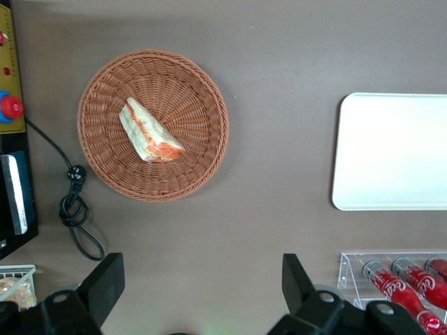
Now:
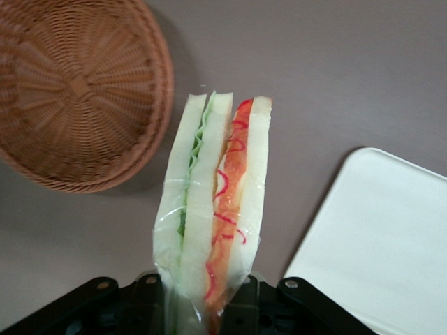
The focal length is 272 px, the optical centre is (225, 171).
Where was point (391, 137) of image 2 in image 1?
[361, 82]
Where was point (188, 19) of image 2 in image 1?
[212, 59]
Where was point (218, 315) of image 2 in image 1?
moved
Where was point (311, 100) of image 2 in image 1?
[305, 79]
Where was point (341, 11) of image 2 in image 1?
[302, 20]
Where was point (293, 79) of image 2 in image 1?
[290, 71]
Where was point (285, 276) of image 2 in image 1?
[332, 198]
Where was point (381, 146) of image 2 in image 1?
[357, 90]
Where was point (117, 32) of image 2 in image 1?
[171, 83]
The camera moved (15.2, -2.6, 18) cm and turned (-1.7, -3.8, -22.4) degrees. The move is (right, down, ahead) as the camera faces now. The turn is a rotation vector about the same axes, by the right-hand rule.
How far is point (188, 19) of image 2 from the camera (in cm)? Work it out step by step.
Same point in image 1: (212, 59)
Lens distortion: small
Without the rotation = (212, 59) rotated by (1.7, 3.8, 22.4) degrees = (276, 56)
Disparity in x = 276 − 188 = 88 px
Pixels from centre = 276 − 225 = 51 px
Depth = (focal length × move right − pixels from centre × move ahead) / disparity = (272 × 15.2 − 51 × 18) / 88 = (4134.4 − 918) / 88 = 3216.4 / 88 = 36.6 cm
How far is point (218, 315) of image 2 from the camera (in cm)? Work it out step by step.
Same point in image 1: it moved, so can't triangulate
Depth by eye ≈ 10.9 cm
